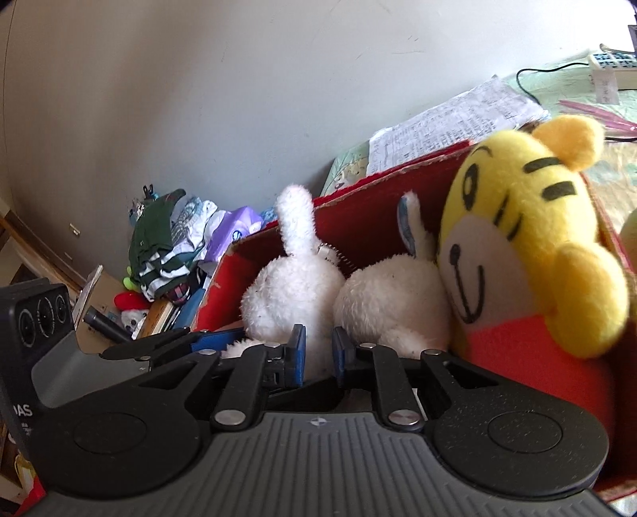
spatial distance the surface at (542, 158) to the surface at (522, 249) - 1.5 in
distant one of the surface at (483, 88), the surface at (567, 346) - the surface at (483, 88)
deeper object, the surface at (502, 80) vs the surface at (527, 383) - the surface at (502, 80)
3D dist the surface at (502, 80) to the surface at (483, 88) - 1.6 in
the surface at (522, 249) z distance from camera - 3.5 in
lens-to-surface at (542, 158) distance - 3.3 in
